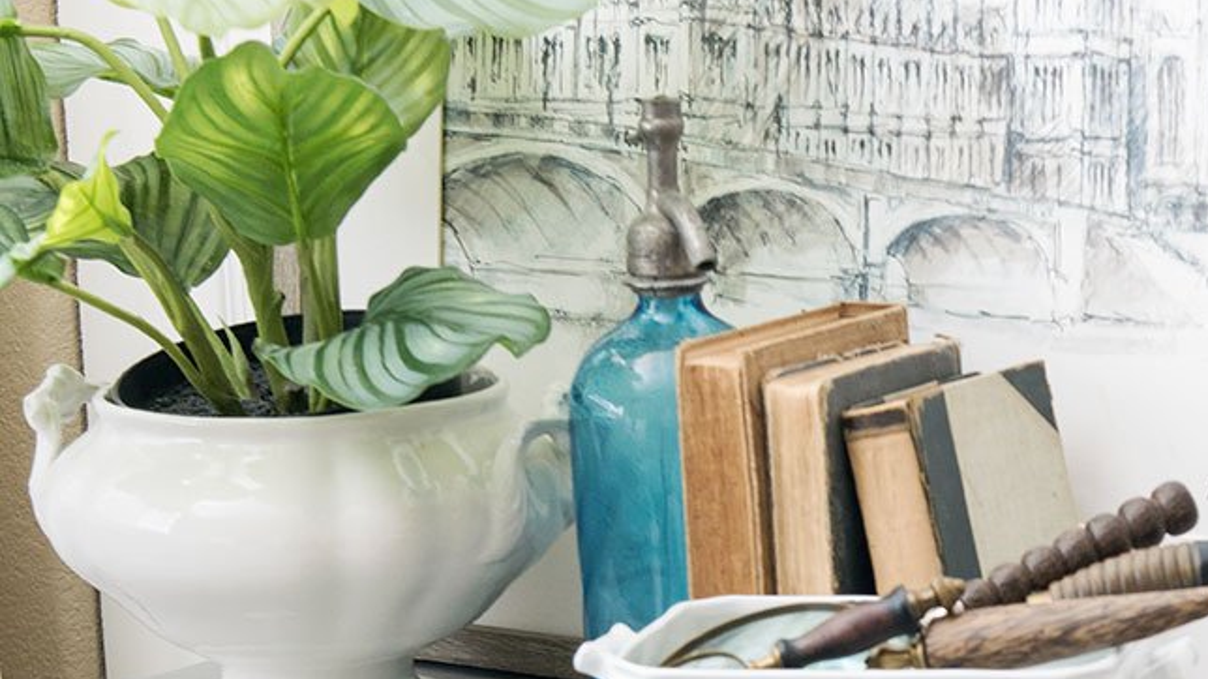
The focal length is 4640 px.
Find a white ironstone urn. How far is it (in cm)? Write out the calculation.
Position in the image: (302, 548)
Endpoints: (32, 507), (524, 567)
Apparent size = sqrt((524 - 32)**2 + (567 - 507)**2) = 496 px
True size ~ 21.6 cm
Distance = focal length * true size / apparent size = 4640 * 21.6 / 496 = 202.1 cm
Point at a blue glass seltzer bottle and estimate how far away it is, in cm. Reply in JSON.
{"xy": [638, 409], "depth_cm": 203.5}
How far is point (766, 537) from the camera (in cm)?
196.9
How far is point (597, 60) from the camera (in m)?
2.130
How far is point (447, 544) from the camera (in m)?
2.027
